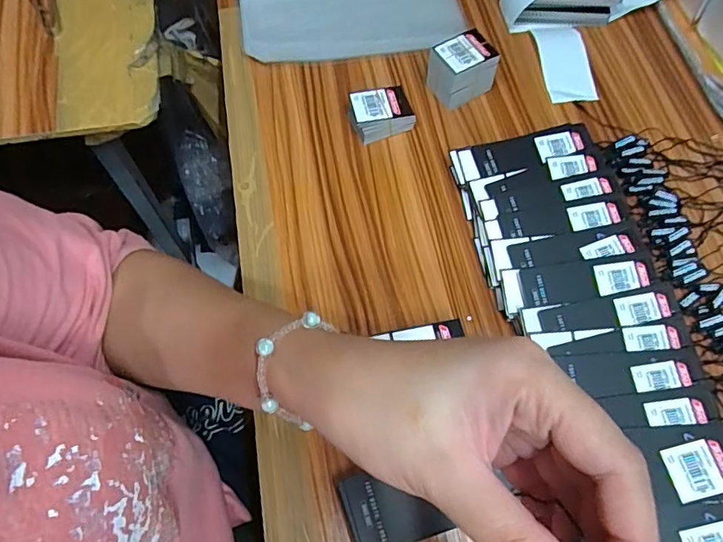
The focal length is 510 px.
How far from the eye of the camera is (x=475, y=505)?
15.3cm

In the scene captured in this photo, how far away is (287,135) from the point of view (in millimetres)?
481

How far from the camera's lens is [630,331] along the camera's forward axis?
0.385 m

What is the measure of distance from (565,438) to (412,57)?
1.497 feet

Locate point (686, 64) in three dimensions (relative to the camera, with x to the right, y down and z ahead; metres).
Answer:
(0.340, -0.217, 0.539)

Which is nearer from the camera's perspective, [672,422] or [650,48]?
[672,422]

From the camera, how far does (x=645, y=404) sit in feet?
1.205

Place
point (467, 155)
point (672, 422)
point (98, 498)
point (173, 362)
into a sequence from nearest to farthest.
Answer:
point (98, 498) < point (173, 362) < point (672, 422) < point (467, 155)

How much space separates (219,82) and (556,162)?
0.393 m

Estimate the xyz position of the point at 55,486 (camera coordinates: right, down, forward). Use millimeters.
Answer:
(-124, 87, 207)

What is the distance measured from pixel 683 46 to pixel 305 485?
0.576m

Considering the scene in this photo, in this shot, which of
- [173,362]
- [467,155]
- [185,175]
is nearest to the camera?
[173,362]

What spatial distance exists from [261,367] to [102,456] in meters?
0.091

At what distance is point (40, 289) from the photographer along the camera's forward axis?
25.5 cm

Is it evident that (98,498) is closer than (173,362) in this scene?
Yes

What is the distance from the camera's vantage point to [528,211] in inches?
16.83

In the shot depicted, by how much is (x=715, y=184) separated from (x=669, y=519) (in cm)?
30.4

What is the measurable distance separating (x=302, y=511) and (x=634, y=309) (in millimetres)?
286

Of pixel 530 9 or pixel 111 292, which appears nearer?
pixel 111 292

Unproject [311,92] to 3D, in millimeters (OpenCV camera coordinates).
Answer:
(-49, -175, 503)

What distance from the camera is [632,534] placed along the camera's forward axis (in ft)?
0.454

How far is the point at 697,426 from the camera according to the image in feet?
1.178

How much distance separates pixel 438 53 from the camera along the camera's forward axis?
464 millimetres
